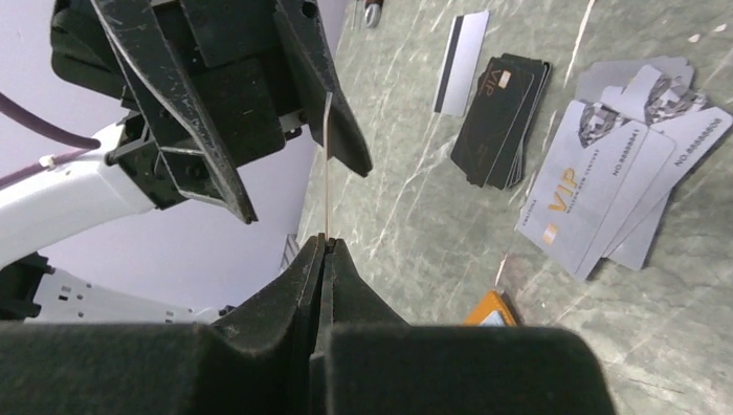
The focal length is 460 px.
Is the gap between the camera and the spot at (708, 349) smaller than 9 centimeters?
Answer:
no
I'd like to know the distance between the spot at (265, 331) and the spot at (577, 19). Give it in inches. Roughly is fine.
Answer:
11 inches
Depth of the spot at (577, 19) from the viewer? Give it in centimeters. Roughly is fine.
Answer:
28 centimeters
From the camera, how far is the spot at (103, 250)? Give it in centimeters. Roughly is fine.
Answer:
74 centimeters
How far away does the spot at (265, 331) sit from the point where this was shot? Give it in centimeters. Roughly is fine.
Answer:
7 centimeters
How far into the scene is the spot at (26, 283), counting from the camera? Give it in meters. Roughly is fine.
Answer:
0.40 meters
